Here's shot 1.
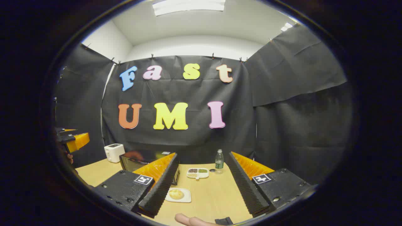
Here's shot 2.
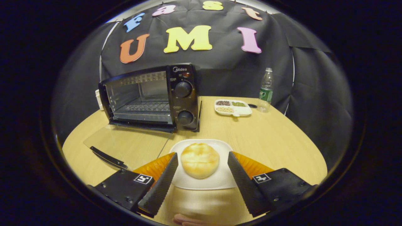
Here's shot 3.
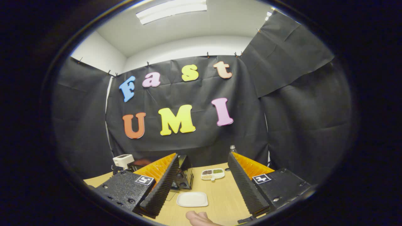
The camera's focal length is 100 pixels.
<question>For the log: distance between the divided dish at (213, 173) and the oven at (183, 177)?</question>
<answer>Roughly 26.2 cm.</answer>
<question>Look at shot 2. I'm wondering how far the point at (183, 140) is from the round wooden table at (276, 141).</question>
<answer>Roughly 27.3 cm.</answer>
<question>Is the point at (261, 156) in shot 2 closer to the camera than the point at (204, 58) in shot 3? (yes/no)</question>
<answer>Yes.</answer>
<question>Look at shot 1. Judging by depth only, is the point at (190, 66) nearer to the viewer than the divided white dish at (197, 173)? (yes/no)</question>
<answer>No.</answer>
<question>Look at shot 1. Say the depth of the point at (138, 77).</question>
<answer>Roughly 95.2 cm.</answer>
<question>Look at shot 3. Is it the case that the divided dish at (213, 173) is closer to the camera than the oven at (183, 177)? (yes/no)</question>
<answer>No.</answer>
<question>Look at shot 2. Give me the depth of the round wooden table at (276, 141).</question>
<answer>Roughly 23.2 cm.</answer>
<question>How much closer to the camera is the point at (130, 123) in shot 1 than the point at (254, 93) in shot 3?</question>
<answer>13.8 cm.</answer>
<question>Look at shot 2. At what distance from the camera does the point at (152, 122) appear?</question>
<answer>Roughly 27.3 cm.</answer>
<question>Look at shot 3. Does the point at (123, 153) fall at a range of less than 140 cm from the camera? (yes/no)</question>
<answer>Yes.</answer>
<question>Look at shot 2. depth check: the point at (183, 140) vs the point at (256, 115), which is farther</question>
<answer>The point at (256, 115).</answer>
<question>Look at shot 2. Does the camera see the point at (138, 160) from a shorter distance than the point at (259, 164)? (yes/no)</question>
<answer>No.</answer>
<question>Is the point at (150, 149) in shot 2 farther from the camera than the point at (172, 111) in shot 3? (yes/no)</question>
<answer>No.</answer>
